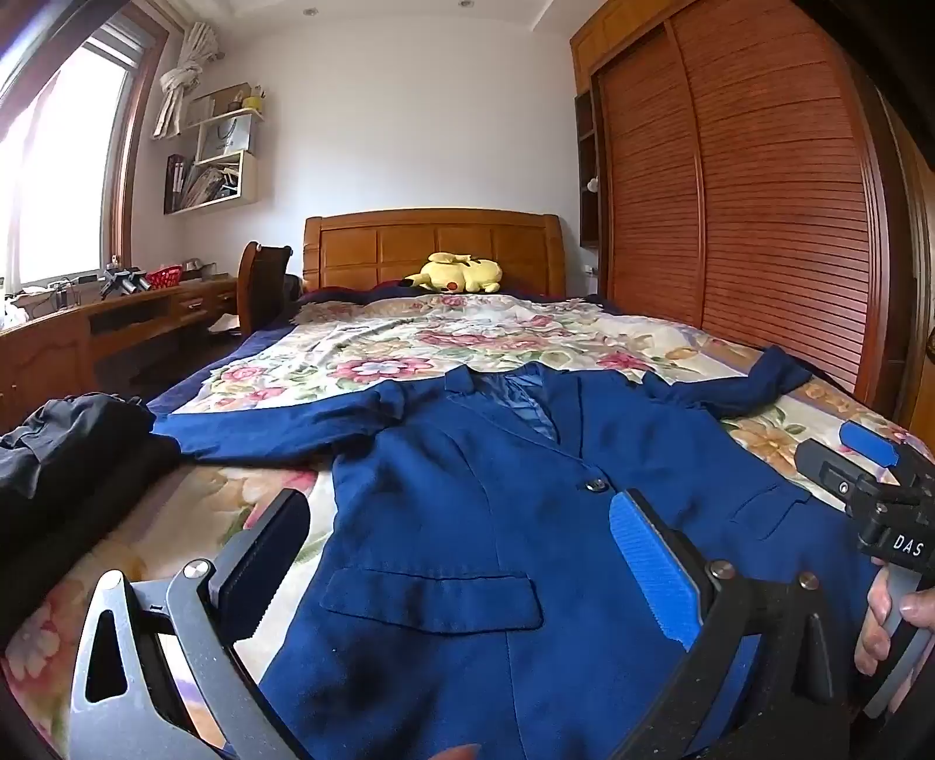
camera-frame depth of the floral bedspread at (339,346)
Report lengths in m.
About 0.91 metres.
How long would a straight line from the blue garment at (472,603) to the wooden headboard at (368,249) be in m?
About 1.87 metres.
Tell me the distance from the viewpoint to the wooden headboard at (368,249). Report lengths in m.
About 1.76 metres.
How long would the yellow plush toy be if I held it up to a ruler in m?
About 0.38 metres.
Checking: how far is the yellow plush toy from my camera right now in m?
About 1.65 metres.
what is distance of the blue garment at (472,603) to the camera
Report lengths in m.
About 0.19 metres.
